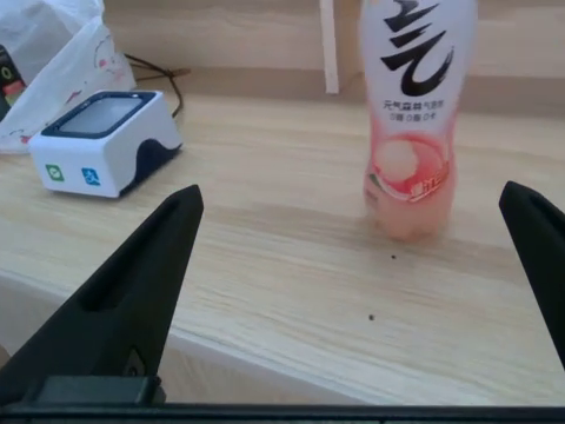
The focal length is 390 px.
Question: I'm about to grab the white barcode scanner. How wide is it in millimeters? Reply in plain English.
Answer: 144 millimeters, roughly.

